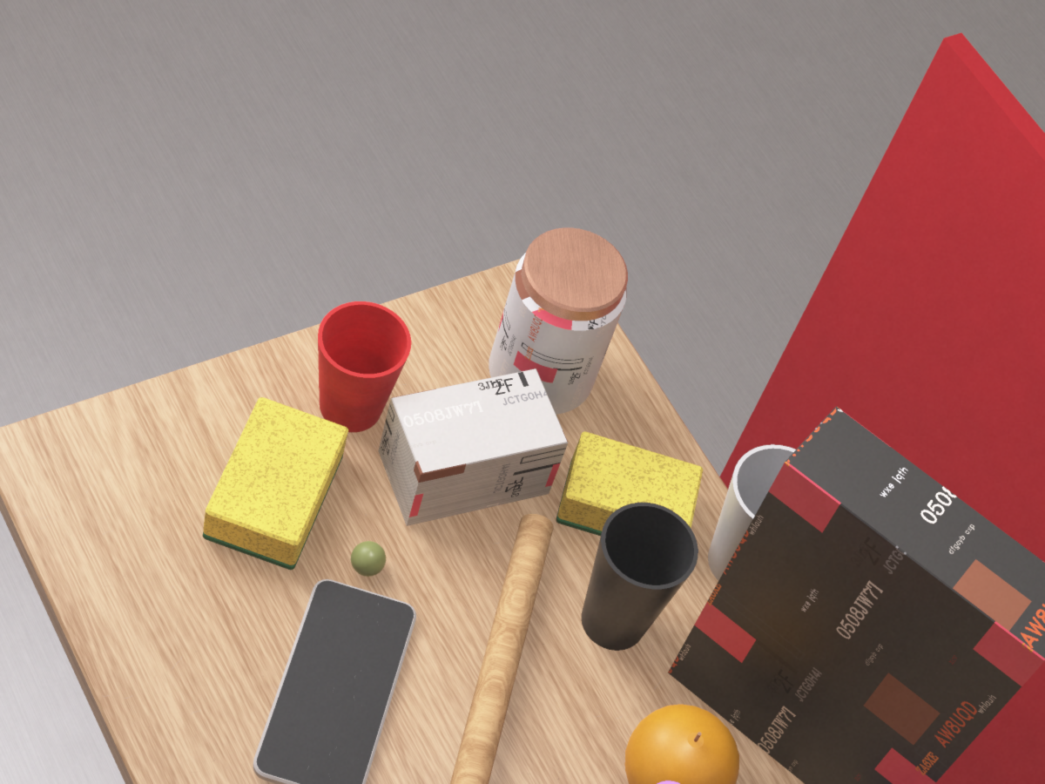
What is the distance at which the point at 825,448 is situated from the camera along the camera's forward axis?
1.182m

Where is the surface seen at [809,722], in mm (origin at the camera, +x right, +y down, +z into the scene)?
(194, 223, 1321)

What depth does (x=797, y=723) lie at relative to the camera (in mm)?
1331

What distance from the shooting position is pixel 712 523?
1.481 m

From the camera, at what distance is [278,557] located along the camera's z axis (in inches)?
54.36

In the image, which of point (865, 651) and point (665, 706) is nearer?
point (865, 651)

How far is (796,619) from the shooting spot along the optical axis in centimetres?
126.0

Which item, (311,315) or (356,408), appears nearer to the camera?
(356,408)

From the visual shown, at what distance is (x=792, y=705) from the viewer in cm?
132.1

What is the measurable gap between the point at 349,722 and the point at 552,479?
0.245 metres

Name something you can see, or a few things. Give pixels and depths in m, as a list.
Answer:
- cup (643,557): 1.388 m
- phone (335,687): 1.337 m

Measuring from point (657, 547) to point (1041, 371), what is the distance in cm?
49.7

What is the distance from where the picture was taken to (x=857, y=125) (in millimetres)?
3037

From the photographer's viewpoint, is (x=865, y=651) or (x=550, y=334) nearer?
(x=865, y=651)

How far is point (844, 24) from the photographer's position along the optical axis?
3161 millimetres

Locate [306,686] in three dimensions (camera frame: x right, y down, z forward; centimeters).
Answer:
(-14.7, 20.0, 133.3)

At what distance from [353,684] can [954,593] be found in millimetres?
426

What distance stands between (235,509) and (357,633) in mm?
122
